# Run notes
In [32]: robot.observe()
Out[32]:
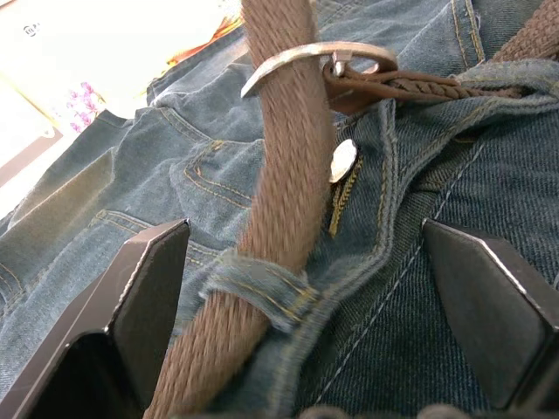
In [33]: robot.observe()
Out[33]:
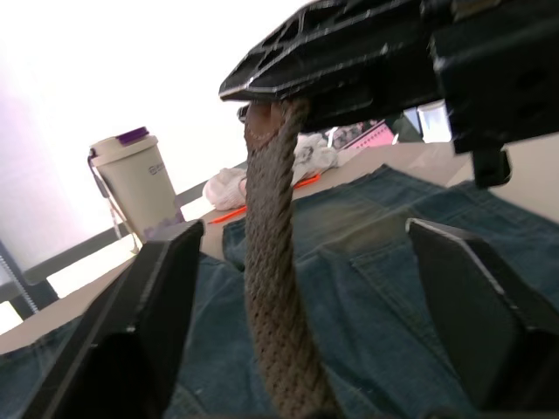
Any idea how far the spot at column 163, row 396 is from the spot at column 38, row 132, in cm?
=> ~70.8 cm.
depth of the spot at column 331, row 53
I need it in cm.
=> ~9.5 cm.
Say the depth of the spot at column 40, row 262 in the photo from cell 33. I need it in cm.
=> ~60.3 cm.
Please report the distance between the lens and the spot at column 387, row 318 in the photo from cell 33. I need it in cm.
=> ~25.5 cm.
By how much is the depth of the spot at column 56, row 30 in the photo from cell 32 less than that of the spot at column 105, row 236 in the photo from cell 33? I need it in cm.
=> 26.5 cm.
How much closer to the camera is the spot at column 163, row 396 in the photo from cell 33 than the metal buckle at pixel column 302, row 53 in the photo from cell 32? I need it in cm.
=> 3.2 cm.
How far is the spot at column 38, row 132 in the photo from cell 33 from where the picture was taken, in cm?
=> ~61.6 cm.
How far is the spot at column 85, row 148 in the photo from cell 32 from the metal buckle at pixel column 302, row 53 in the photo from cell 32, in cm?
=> ~36.4 cm.
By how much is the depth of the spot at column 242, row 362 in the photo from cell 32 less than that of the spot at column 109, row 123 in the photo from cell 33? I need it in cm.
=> 59.4 cm.
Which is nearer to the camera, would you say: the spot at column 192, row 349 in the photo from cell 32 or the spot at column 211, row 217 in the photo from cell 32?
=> The spot at column 192, row 349 in the photo from cell 32.
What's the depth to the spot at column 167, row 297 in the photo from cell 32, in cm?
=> ~8.1 cm.
